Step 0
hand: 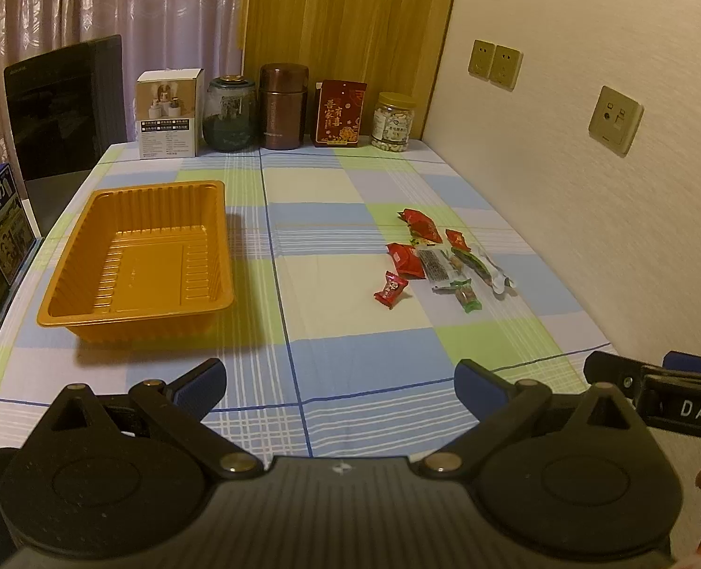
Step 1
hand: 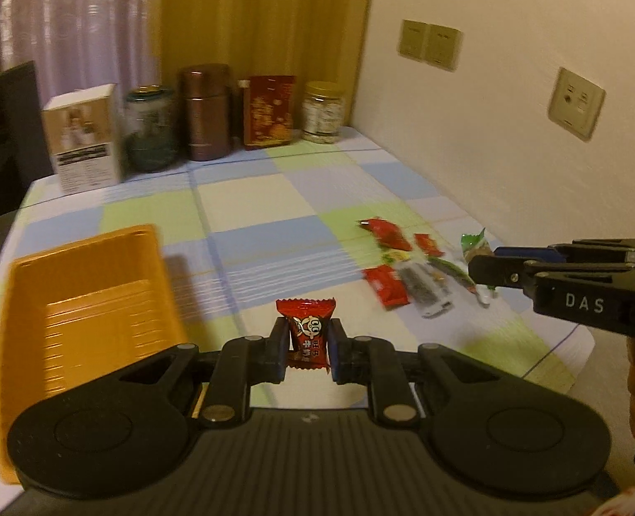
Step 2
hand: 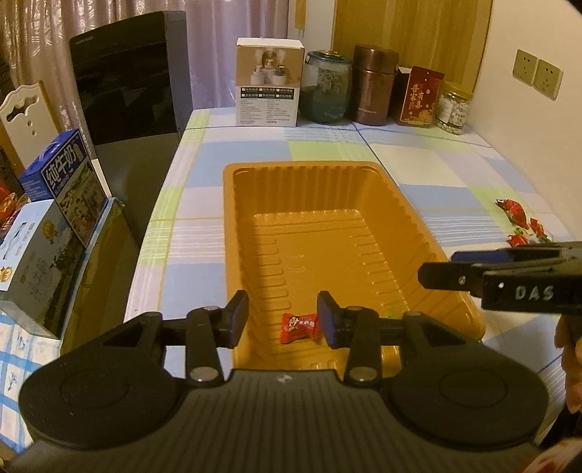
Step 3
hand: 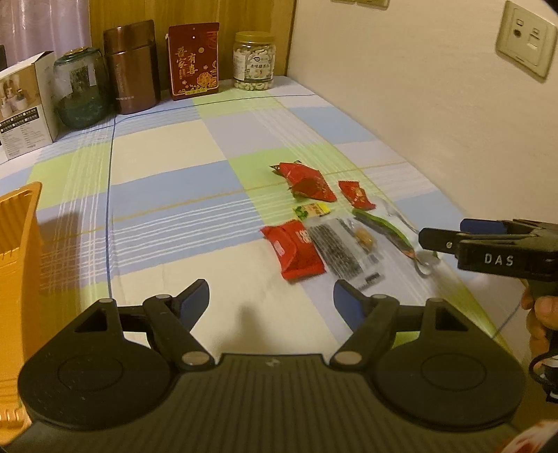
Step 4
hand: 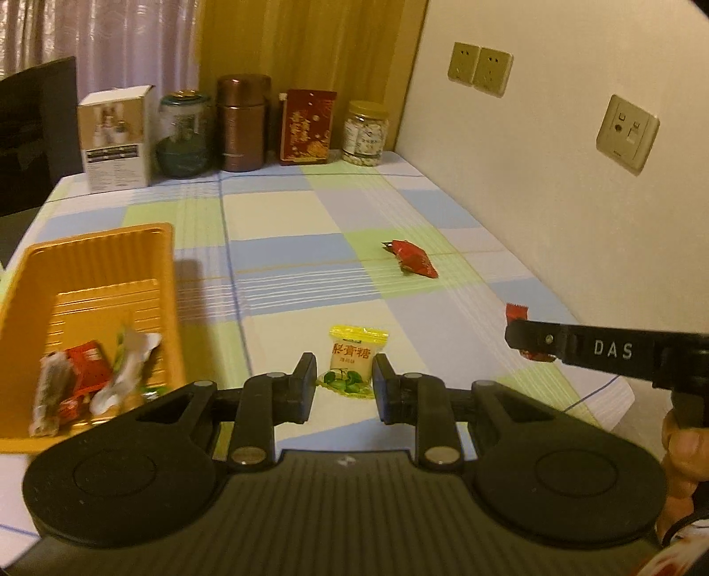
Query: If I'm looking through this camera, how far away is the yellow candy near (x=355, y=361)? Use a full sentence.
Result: The picture puts the yellow candy near (x=355, y=361) at a depth of 0.155 m.
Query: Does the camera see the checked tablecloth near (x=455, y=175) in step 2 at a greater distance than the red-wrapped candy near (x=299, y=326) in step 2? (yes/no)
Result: Yes.
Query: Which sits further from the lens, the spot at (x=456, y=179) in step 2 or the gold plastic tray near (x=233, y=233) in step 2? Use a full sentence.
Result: Between the gold plastic tray near (x=233, y=233) in step 2 and the spot at (x=456, y=179) in step 2, the more distant from the lens is the spot at (x=456, y=179) in step 2.
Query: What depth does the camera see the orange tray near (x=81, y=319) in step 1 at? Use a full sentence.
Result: The range from the camera to the orange tray near (x=81, y=319) in step 1 is 0.288 m.
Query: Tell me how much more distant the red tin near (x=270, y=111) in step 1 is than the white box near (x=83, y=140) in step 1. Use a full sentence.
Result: The additional distance from the camera to the red tin near (x=270, y=111) in step 1, beyond the white box near (x=83, y=140) in step 1, is 0.195 m.
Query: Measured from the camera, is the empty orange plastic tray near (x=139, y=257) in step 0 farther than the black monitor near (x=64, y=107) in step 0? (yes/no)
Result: No.
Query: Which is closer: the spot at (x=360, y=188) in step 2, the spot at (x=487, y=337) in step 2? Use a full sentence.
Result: The spot at (x=360, y=188) in step 2 and the spot at (x=487, y=337) in step 2 differ in depth, and the closer of them is the spot at (x=487, y=337) in step 2.
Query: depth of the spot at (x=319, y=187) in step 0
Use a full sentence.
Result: The spot at (x=319, y=187) in step 0 lies at roughly 0.646 m from the camera.
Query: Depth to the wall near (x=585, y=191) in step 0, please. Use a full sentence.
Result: The depth of the wall near (x=585, y=191) in step 0 is 0.471 m.
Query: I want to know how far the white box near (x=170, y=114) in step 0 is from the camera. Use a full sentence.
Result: Looking through the camera, the white box near (x=170, y=114) in step 0 is about 0.596 m away.
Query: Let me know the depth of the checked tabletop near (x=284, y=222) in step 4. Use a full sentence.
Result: The camera sees the checked tabletop near (x=284, y=222) in step 4 at a depth of 0.510 m.
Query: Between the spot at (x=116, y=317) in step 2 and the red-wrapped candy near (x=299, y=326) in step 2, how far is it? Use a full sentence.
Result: distance from the red-wrapped candy near (x=299, y=326) in step 2 to the spot at (x=116, y=317) in step 2 is roughly 0.788 m
